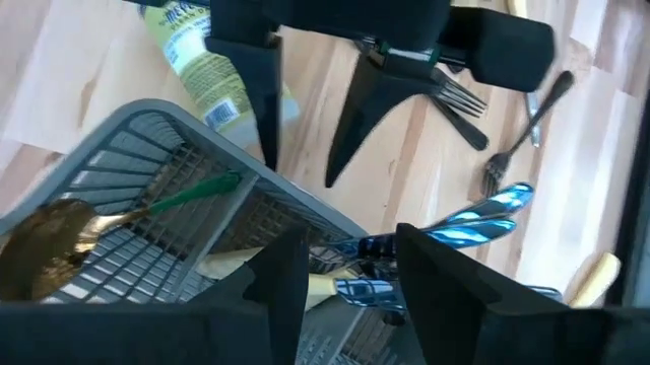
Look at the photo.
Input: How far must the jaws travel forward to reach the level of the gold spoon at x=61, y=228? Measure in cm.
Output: 1.5 cm
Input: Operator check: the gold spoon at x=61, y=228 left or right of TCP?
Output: left
